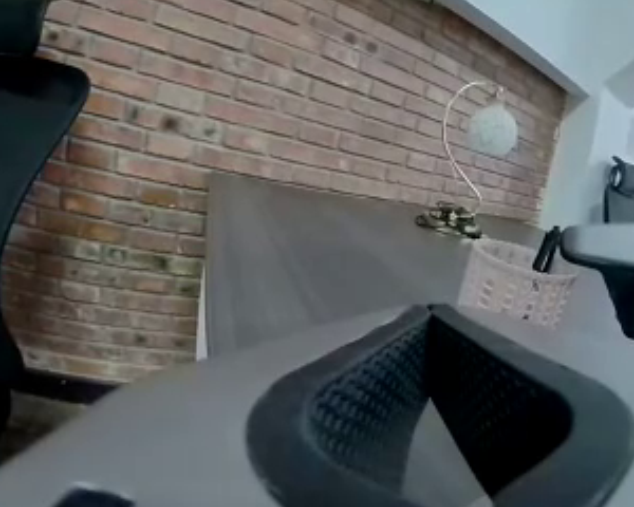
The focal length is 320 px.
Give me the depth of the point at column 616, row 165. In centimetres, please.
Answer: Measured from the camera, the point at column 616, row 165 is 99.5 cm away.
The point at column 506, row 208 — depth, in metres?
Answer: From the viewpoint of this photo, the point at column 506, row 208 is 1.193 m away.
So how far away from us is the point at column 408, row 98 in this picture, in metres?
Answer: Looking through the camera, the point at column 408, row 98 is about 0.880 m away.
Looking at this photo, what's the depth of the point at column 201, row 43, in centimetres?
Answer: The range from the camera to the point at column 201, row 43 is 68.3 cm.
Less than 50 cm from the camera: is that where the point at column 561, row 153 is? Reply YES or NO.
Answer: NO.
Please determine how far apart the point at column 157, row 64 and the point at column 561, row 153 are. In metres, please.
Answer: The vector from the point at column 157, row 64 to the point at column 561, row 153 has a length of 1.599 m.
